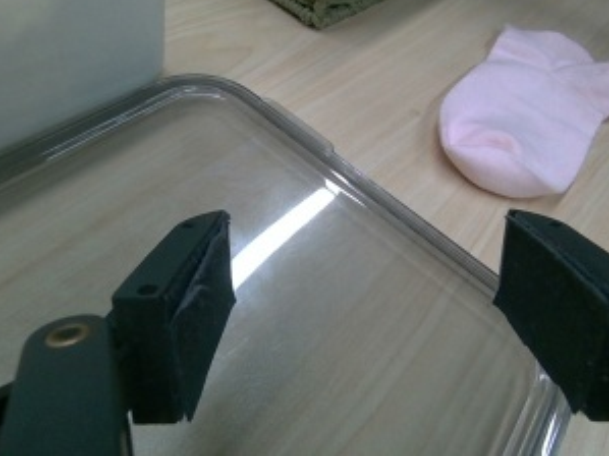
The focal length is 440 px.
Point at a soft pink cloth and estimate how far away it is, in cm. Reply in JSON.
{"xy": [528, 104], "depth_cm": 26.4}
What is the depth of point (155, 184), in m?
0.170
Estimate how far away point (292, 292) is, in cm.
15.7
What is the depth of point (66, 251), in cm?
14.7
